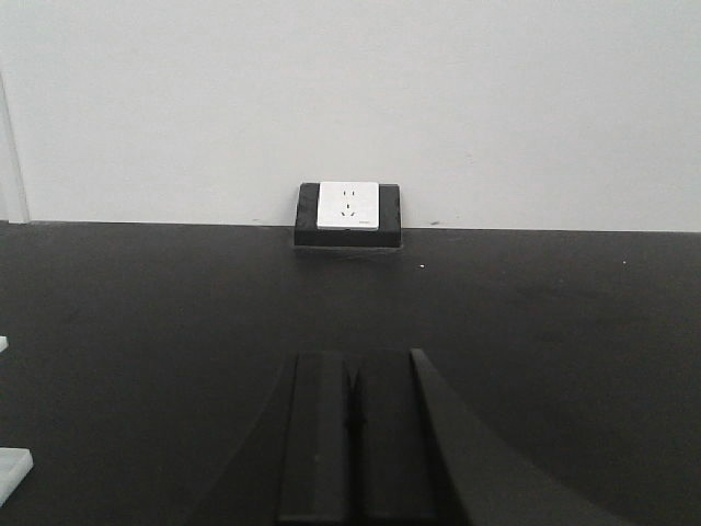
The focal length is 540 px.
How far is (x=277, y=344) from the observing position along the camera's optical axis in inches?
19.87

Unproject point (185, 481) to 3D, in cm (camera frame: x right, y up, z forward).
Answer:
(-10.5, -15.1, 34.7)

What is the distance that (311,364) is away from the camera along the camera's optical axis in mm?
108

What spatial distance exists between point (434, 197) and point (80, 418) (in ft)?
1.82

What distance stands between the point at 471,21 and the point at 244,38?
0.31 m

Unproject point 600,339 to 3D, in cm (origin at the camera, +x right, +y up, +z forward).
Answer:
(23.7, -8.9, 51.7)

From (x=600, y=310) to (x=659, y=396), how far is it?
0.15 meters

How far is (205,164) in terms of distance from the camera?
0.81 m

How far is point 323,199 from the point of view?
77.1 centimetres

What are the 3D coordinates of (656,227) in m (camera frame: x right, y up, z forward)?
(0.454, 0.026, 0.812)

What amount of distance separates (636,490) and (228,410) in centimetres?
28.3

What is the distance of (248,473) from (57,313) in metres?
0.56

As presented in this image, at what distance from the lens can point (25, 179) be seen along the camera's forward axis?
2.703 ft

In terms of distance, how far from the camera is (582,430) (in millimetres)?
394

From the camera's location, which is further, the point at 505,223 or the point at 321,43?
the point at 505,223

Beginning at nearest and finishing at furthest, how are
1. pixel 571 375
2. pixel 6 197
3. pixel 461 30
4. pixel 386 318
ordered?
1. pixel 571 375
2. pixel 386 318
3. pixel 461 30
4. pixel 6 197

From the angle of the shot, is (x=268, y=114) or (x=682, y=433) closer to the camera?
(x=682, y=433)

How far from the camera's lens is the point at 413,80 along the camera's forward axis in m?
0.75

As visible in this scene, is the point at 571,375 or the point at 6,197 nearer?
the point at 571,375

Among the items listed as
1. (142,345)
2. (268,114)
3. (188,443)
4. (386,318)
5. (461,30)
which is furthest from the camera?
(268,114)

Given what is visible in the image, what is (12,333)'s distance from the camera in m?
0.52

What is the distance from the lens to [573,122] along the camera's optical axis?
0.76 metres

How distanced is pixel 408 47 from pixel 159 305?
0.47 m
